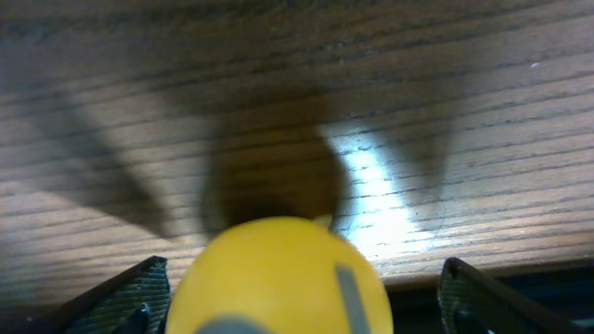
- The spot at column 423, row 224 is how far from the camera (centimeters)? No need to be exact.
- It's about 10 centimeters away.
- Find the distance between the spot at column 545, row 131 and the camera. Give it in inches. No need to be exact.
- It's roughly 3 inches from the lens.
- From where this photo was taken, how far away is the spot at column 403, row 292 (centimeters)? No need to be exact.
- Roughly 13 centimeters.
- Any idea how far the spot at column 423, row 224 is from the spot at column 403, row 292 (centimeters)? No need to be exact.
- approx 4 centimeters
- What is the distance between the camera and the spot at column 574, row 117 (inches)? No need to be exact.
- Maybe 3 inches.
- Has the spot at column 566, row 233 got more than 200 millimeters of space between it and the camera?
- no
